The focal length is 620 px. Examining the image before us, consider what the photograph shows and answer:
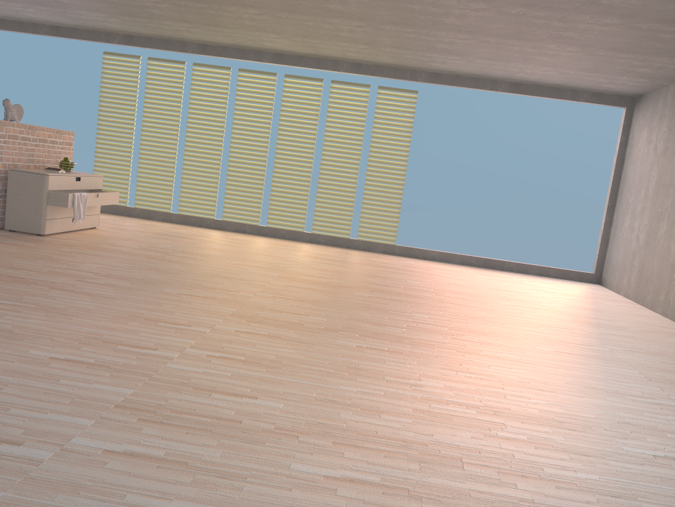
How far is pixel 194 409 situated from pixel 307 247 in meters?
5.74

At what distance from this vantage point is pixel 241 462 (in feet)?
6.70

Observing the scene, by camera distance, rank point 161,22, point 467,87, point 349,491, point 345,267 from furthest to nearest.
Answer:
point 467,87 → point 161,22 → point 345,267 → point 349,491

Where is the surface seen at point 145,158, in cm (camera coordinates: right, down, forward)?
(-270, -133, 876)

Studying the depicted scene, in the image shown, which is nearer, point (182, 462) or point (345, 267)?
point (182, 462)

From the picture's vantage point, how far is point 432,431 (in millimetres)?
2521

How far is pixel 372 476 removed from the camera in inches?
81.4

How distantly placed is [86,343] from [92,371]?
407mm

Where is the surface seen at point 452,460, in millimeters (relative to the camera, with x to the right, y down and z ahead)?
(422, 757, 2275)

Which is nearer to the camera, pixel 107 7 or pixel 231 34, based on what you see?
pixel 107 7

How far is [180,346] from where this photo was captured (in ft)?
10.5

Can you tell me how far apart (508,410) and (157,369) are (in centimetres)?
163

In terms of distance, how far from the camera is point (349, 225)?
8592mm

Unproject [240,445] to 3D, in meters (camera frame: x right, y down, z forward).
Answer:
(-0.34, 0.67, 2.16)

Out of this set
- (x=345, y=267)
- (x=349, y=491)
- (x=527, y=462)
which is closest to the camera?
(x=349, y=491)

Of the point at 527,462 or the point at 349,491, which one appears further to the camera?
the point at 527,462

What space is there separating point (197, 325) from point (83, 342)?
72 cm

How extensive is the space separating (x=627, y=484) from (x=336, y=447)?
3.53ft

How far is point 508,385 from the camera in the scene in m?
3.28

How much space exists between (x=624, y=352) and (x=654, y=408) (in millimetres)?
1276

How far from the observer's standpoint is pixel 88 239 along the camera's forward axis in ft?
20.6

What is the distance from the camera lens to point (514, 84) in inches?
321

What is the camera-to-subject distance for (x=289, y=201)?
8639mm
